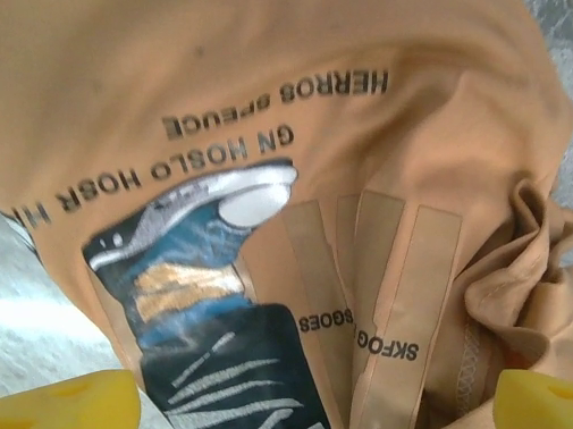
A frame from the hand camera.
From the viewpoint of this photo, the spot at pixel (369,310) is 15.6 centimeters away.
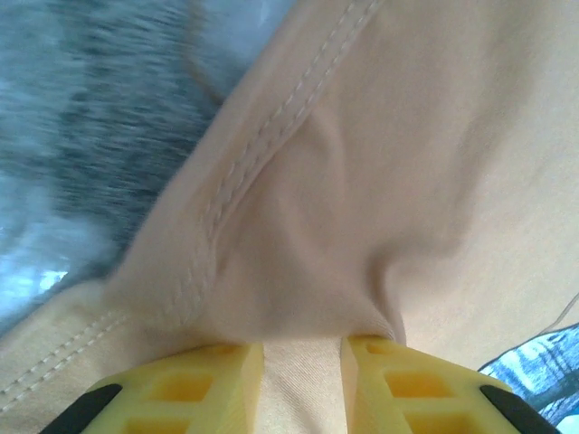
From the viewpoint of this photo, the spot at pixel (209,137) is 6.5 centimeters away.
